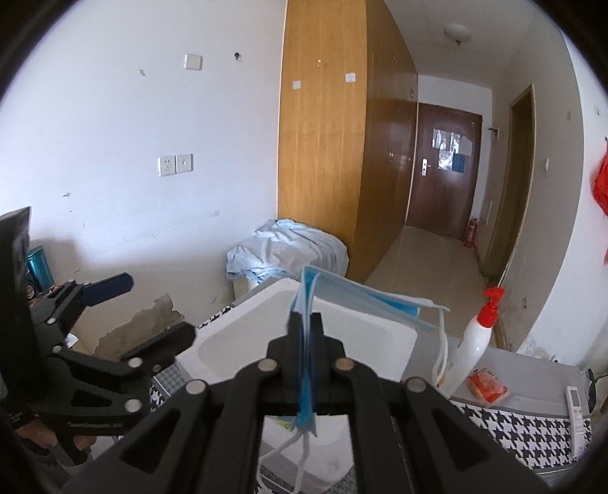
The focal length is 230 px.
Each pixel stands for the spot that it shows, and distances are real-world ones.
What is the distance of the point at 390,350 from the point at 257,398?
174 mm

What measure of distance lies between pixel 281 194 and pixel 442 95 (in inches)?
121.89

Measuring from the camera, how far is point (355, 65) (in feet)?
3.11

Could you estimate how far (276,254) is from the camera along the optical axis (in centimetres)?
125.3

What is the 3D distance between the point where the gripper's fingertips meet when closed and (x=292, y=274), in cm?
97.1

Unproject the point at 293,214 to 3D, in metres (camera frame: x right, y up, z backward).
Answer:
(-0.076, 0.300, -1.577)

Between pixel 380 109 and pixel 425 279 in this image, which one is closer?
pixel 380 109

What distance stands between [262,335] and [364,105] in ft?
4.17

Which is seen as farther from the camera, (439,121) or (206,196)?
(439,121)

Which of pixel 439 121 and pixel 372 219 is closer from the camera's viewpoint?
pixel 372 219

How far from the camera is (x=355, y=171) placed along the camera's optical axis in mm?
1234

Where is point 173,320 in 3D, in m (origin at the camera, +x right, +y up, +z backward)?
(-0.704, -0.332, -1.078)

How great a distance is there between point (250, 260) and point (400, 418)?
119.9cm

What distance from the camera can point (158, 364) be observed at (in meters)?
0.10

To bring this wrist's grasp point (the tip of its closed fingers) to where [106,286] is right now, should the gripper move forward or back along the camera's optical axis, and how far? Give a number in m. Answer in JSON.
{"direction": "forward", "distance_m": 0.022}

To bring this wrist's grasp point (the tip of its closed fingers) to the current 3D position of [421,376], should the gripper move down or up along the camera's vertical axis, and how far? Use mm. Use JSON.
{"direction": "down", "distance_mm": 165}

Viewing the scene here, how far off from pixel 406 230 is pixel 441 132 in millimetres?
1666

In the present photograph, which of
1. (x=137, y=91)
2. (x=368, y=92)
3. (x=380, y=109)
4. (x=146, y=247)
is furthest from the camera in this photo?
(x=380, y=109)

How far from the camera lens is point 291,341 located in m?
0.10

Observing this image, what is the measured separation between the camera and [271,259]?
1206 millimetres

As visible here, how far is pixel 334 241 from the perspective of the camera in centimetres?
138.5

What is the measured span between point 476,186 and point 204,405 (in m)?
3.84

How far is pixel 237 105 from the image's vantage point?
40.56 inches

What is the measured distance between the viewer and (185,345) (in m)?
0.12

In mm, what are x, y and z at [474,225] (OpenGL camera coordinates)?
(2490, 488, -2737)

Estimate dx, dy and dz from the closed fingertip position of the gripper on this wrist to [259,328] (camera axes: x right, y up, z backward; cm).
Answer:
(-5.2, -4.2, -12.4)

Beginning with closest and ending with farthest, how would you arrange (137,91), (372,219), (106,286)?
1. (106,286)
2. (137,91)
3. (372,219)
